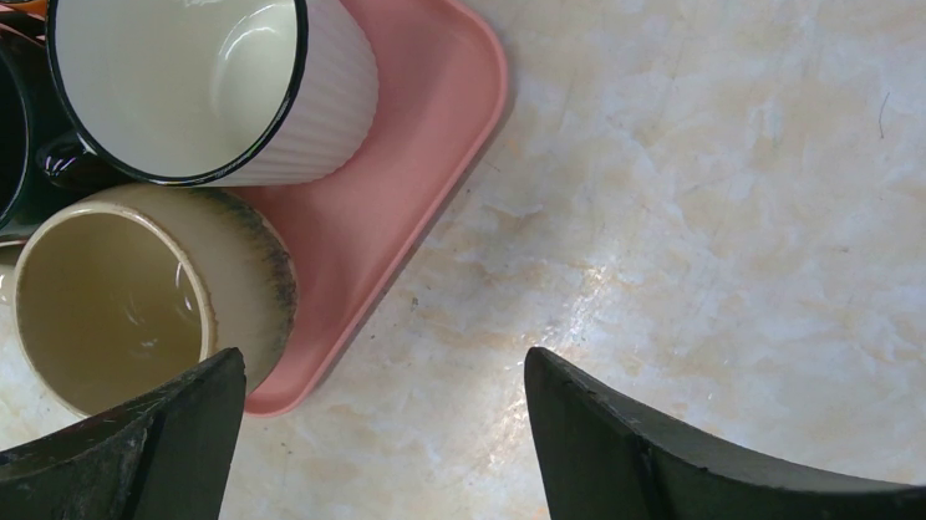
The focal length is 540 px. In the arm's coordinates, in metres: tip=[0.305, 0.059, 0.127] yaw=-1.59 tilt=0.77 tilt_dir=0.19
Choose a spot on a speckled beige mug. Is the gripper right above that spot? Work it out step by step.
Speckled beige mug: at (138, 307)
Spot straight below the gripper: (435, 300)
Error right in the picture ≈ -0.126 m
Error up in the picture ≈ 0.000 m
Picture right, in the arm's axes = (cos(yaw), sin(yaw)) = (cos(-1.59), sin(-1.59)) = (-0.019, -1.000)
Picture up, in the arm's axes = (-sin(yaw), cos(yaw)) = (1.000, -0.019)
Move = error right * picture right + error up * picture up = -0.126 * (-0.019, -1.000) + 0.000 * (1.000, -0.019) = (0.002, 0.126) m
Goal = tip + move = (0.305, 0.059) + (0.002, 0.126) = (0.307, 0.185) m
Distance to move = sqrt(0.002^2 + 0.126^2) = 0.126 m
Lined up (within 0.02 m)? 0.126 >= 0.02, so no
